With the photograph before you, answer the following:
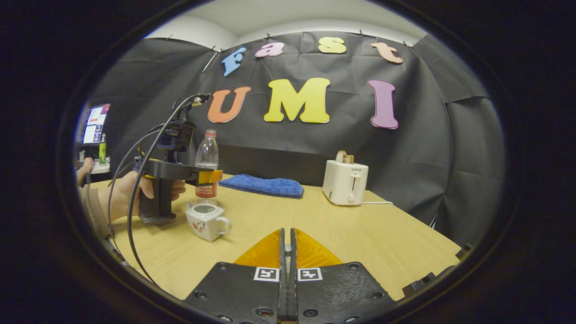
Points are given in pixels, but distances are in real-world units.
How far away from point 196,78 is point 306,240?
159.0cm

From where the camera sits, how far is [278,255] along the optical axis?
0.287 ft

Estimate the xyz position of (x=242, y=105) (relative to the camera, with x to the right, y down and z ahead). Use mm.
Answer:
(-304, -438, 802)

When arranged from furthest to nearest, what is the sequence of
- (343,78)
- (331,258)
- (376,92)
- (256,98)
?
(256,98) → (343,78) → (376,92) → (331,258)

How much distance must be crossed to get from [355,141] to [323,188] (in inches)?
11.64

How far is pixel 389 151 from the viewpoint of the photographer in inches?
22.92

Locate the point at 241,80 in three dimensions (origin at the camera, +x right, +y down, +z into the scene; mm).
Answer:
(-353, -698, 824)

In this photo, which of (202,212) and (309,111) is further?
(309,111)

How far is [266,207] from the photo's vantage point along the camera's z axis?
0.420 metres

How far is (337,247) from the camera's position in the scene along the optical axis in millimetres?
224

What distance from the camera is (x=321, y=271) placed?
0.062 metres

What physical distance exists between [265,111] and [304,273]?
2.720ft

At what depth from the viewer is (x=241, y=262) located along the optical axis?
75 millimetres

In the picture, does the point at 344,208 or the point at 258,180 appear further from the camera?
the point at 258,180

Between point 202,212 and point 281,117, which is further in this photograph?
point 281,117

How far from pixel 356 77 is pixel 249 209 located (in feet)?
2.892

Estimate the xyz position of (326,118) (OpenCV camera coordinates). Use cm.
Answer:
(17.7, -26.9, 66.4)

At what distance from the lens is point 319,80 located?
25.91 inches

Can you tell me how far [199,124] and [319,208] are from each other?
1029 mm

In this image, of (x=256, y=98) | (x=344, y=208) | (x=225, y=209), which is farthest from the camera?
(x=256, y=98)

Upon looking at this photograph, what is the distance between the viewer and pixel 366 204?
484 mm

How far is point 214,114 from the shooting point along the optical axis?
854mm

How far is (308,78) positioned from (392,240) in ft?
2.955
